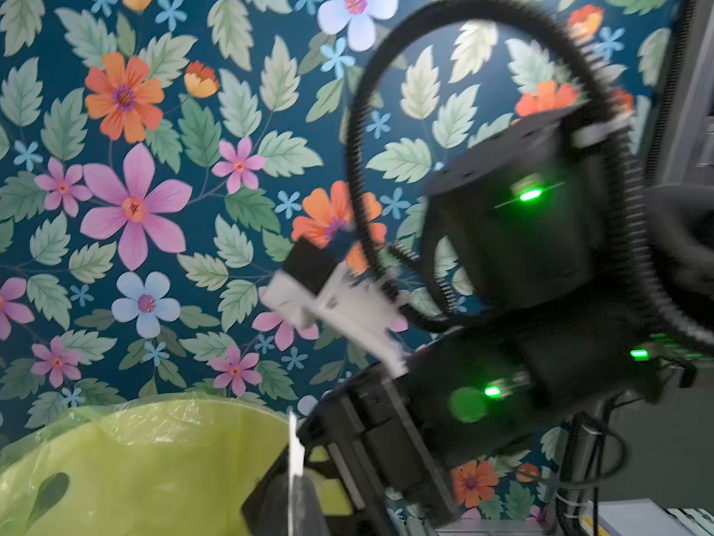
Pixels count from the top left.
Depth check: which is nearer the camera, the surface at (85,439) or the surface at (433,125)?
the surface at (85,439)
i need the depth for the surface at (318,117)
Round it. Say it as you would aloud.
forty-six centimetres
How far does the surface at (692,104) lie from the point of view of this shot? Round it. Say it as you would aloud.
fifty-two centimetres
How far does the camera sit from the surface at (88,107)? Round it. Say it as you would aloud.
forty centimetres
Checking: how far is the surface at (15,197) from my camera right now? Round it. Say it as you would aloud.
forty centimetres
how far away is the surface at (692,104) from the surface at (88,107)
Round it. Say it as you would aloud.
seventy centimetres
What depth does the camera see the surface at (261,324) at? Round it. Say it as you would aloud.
fifty centimetres
